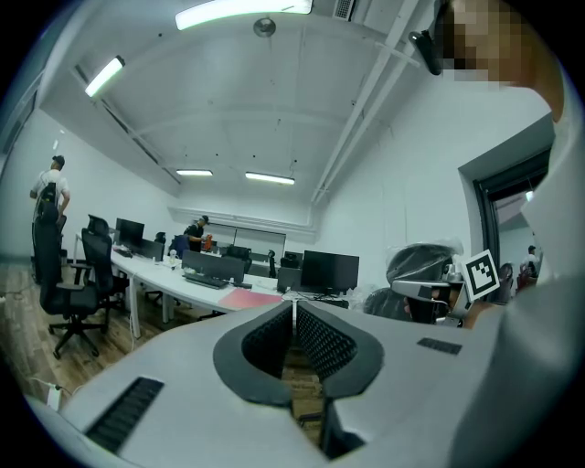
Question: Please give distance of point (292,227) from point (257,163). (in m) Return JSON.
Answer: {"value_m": 2.13}

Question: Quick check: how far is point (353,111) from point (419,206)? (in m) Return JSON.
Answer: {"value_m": 1.30}

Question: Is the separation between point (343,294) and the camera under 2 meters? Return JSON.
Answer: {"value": true}

